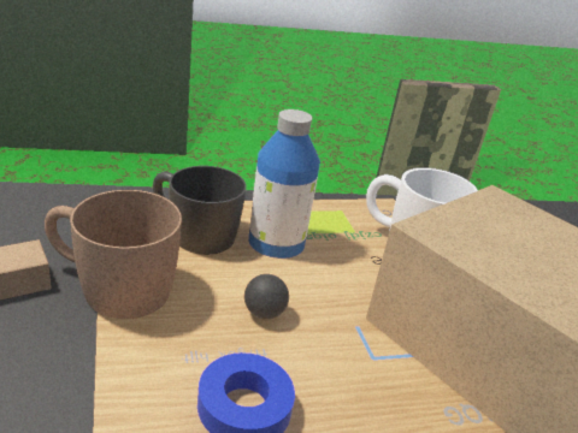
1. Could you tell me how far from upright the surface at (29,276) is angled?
0°
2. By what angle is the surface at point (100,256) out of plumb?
1°
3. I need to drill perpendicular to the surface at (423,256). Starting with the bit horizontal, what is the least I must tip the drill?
0°
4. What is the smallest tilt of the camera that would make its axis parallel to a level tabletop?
31°
